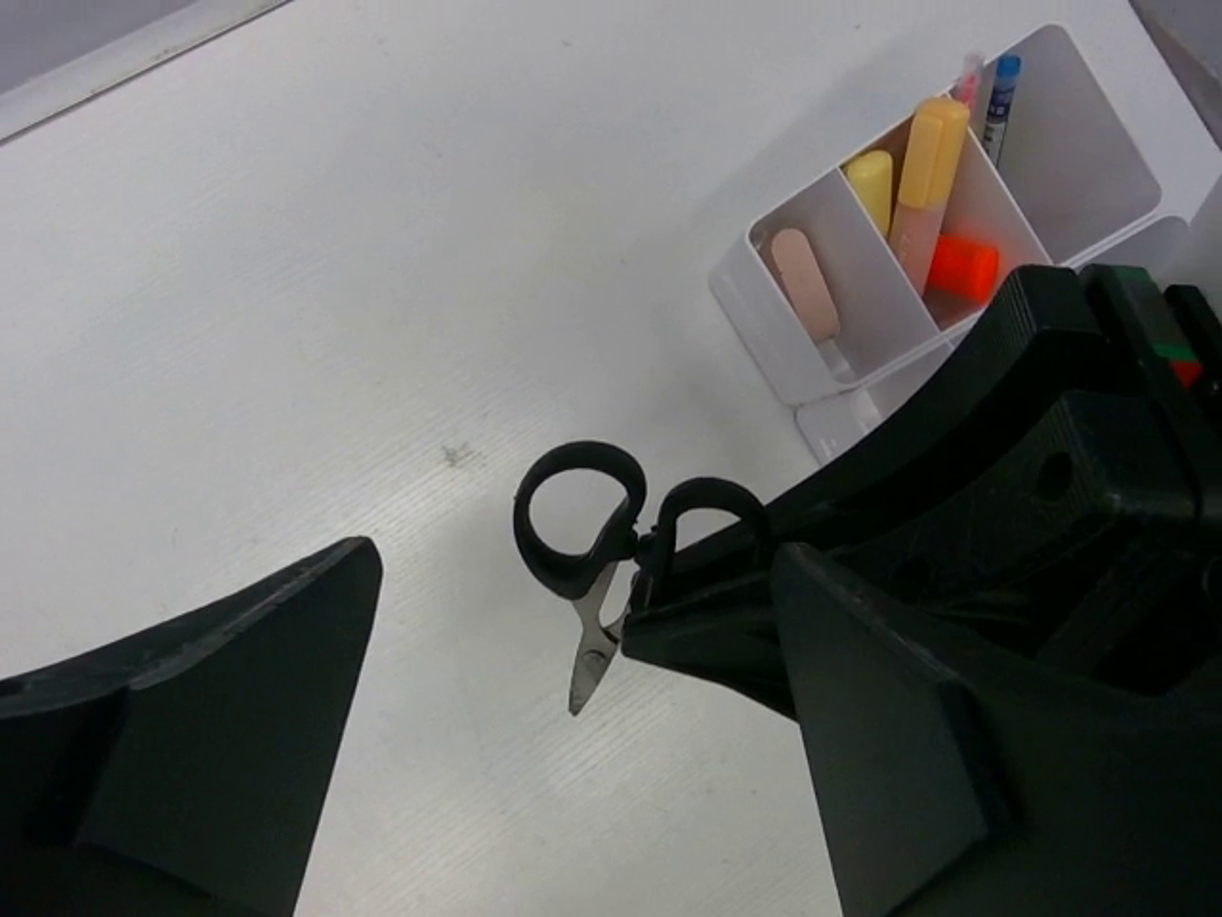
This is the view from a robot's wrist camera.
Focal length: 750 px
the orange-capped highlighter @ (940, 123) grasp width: 0.9 in.
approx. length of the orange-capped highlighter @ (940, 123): 2.9 in.
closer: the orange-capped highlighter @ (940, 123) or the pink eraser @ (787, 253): The orange-capped highlighter.
